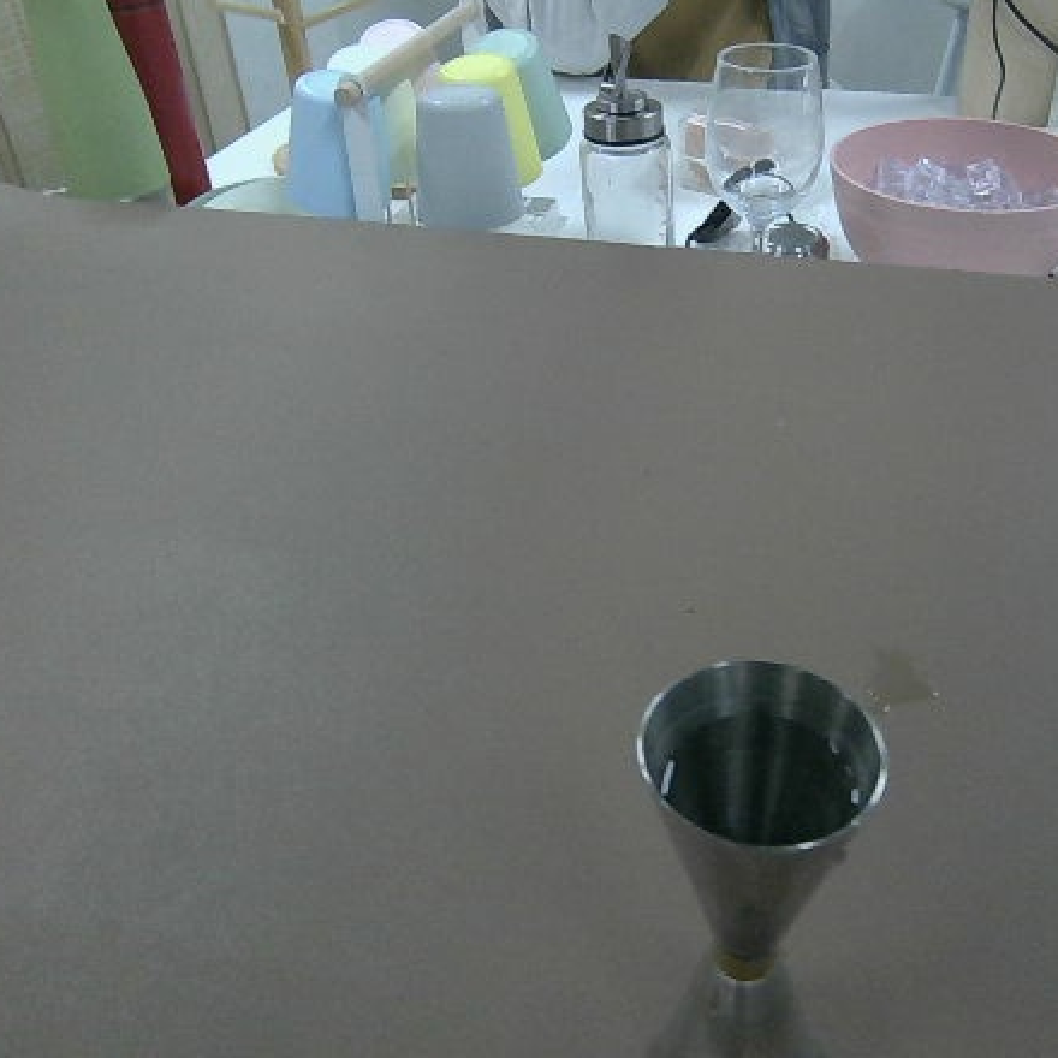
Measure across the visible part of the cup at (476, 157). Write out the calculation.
Actual size ≈ 6.2 cm
Opposite edges: (419, 157), (513, 157)
Size in pixels = 513 - 419 = 94 px
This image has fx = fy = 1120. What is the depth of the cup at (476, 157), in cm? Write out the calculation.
Distance from the camera = focal length * actual size / size in pixels = 1120 * 6.2 / 94 = 73.9 cm
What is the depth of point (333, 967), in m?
0.30
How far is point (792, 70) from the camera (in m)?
0.67
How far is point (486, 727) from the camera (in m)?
0.37
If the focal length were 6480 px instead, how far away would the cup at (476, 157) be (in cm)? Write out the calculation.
Distance from the camera = focal length * actual size / size in pixels = 6480 * 6.2 / 94 = 427.4 cm
